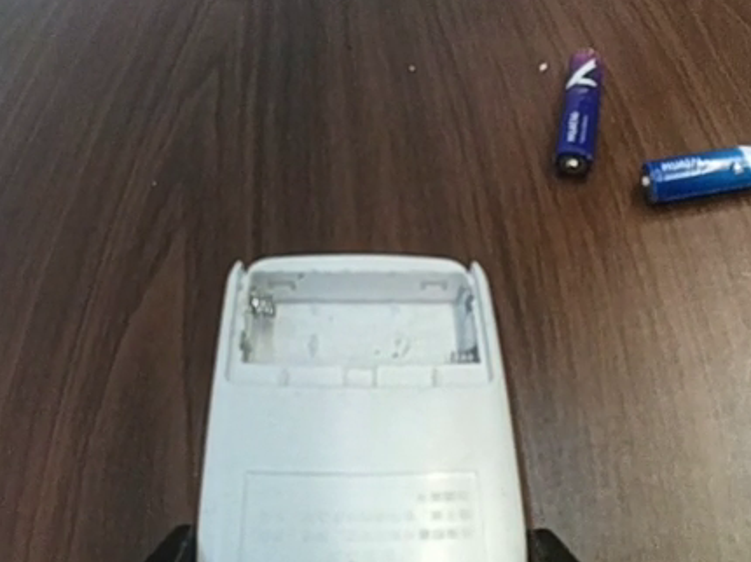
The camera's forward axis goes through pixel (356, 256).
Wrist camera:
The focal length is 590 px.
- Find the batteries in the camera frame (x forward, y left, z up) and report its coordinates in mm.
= (121, -87, 21)
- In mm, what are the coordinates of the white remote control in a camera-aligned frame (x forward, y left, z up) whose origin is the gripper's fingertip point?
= (-3, 1, 19)
